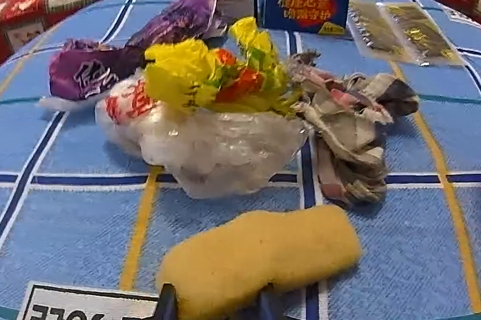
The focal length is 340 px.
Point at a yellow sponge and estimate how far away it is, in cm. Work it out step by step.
Location: (217, 269)
Opposite edges: (239, 216), (266, 285)
Apparent size = √((266 − 239)² + (285 − 216)²) = 74 px
Physical size ≈ 2.7 cm
Depth = focal length × physical size / apparent size = 340 × 2.7 / 74 = 12.4 cm
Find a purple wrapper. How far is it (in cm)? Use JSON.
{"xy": [85, 69], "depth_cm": 19.5}
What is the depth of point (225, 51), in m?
0.154
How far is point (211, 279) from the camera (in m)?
0.116
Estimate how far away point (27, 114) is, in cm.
21.2
